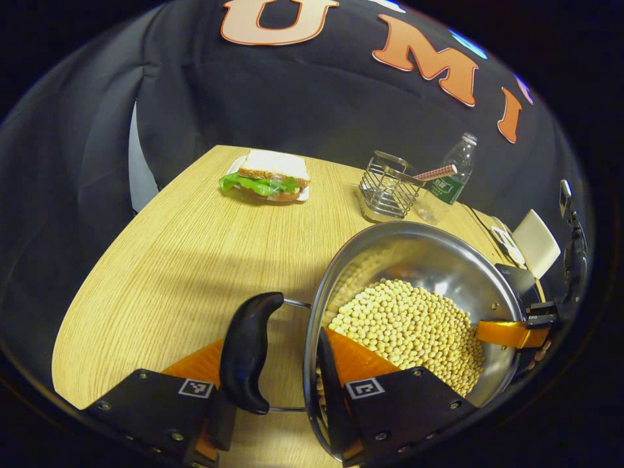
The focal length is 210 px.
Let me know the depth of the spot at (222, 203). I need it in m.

Its depth is about 0.272 meters.

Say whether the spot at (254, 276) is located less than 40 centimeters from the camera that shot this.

yes

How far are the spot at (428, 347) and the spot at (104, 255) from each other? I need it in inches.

They're about 14.7 inches apart.

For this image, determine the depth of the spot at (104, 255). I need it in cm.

Its depth is about 14.8 centimeters.

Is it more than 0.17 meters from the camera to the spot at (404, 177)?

yes

